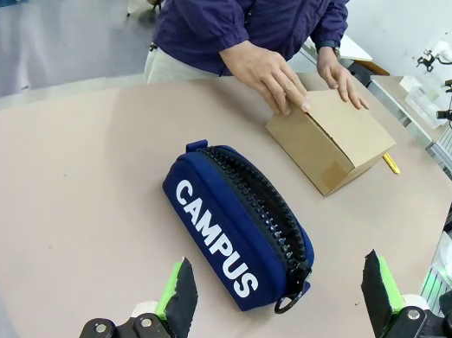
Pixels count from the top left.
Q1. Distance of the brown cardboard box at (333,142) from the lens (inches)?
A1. 20.4 inches

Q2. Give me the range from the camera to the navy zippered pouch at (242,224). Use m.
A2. 0.322 meters

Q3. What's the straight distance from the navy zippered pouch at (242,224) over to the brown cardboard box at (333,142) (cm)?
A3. 26.5 centimeters

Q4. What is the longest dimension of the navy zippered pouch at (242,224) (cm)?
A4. 22.4 centimeters

